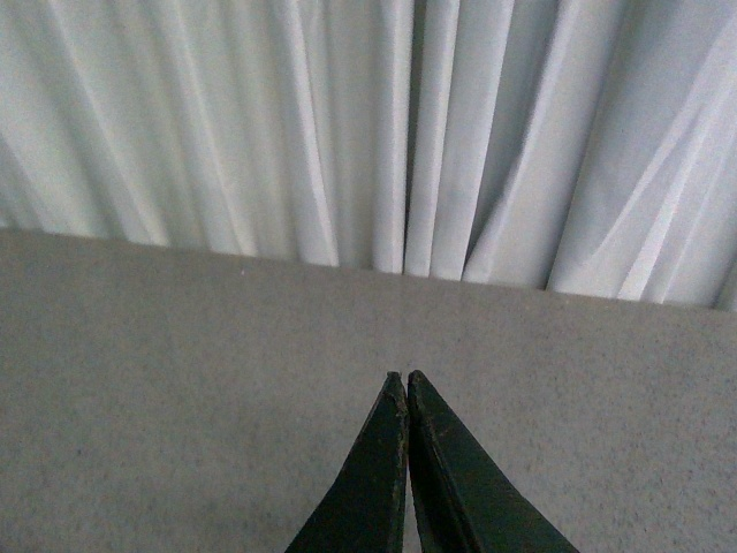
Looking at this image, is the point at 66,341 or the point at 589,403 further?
the point at 66,341

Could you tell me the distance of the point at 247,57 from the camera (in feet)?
1.637

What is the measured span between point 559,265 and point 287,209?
34.3cm

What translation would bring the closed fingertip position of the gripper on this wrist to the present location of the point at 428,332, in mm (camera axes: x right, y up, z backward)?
(56, -31, -390)

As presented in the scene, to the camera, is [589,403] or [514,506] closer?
[514,506]

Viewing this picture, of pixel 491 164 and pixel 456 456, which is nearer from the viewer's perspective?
pixel 456 456

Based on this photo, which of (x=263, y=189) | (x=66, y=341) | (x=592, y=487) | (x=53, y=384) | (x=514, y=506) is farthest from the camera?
(x=263, y=189)

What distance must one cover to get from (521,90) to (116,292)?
0.512 meters

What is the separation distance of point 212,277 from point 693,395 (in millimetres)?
537

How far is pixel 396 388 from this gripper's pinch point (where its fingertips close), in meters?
0.010

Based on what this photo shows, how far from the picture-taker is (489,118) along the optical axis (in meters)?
0.440

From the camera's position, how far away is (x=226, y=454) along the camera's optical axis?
0.367 m

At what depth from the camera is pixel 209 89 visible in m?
0.511

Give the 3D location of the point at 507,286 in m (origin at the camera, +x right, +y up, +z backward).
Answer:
(0.168, -0.005, -0.556)

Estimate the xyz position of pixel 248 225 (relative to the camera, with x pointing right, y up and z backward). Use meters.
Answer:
(-0.165, 0.078, -0.627)

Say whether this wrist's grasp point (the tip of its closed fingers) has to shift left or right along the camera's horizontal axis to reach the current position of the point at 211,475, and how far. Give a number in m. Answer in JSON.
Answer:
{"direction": "left", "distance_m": 0.129}

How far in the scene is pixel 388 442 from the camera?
7.5 centimetres

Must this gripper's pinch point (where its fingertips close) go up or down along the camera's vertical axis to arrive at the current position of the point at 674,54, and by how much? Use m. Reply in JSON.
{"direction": "up", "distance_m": 0.205}

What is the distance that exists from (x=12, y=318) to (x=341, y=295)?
14.88 inches

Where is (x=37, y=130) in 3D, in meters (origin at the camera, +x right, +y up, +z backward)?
(-0.440, 0.201, -0.603)

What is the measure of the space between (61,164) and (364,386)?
0.543 m

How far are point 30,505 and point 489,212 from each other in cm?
48.6

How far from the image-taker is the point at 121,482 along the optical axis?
0.347m

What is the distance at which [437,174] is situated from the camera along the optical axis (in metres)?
0.493

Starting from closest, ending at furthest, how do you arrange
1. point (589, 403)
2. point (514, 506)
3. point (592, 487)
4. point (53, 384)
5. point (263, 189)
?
point (514, 506) < point (592, 487) < point (589, 403) < point (53, 384) < point (263, 189)

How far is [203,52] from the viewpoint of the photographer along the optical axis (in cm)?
49.0

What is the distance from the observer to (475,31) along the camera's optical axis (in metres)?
0.400
